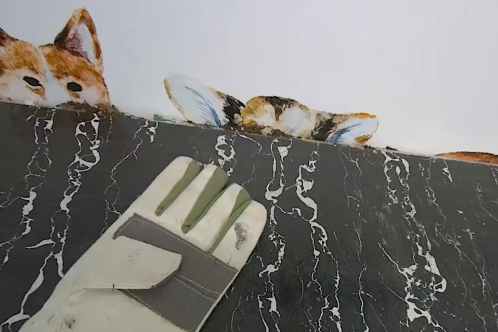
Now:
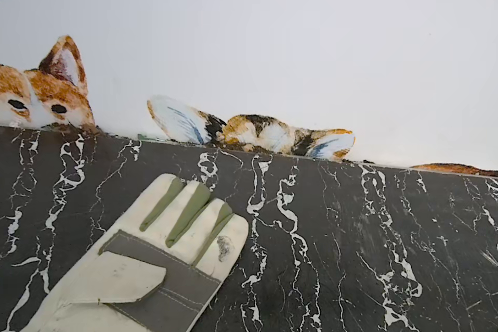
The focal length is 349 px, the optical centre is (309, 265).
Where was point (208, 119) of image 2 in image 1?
[226, 100]
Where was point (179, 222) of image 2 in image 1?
[195, 207]
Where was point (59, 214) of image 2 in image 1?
[74, 195]
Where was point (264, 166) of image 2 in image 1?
[283, 150]
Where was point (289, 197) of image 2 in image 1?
[308, 184]
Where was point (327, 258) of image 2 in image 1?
[347, 249]
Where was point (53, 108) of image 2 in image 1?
[69, 86]
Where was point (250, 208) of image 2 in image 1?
[268, 194]
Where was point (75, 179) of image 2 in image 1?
[90, 160]
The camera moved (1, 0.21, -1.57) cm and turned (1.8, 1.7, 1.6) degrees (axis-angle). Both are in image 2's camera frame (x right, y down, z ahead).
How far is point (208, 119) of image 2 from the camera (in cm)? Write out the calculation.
Same point in image 1: (226, 100)
Lens distortion: small, but non-square pixels can throw off triangulation
Depth by eye ≈ 48.2 cm
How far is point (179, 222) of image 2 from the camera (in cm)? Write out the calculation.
Same point in image 1: (195, 207)
Lens distortion: small
With the camera's turn undone = (195, 207) rotated by (-1.8, -1.7, -1.6) degrees = (183, 221)
Disparity in x = 183 - 179 = 4 px, too small to triangulate
Depth by eye ≈ 39.2 cm
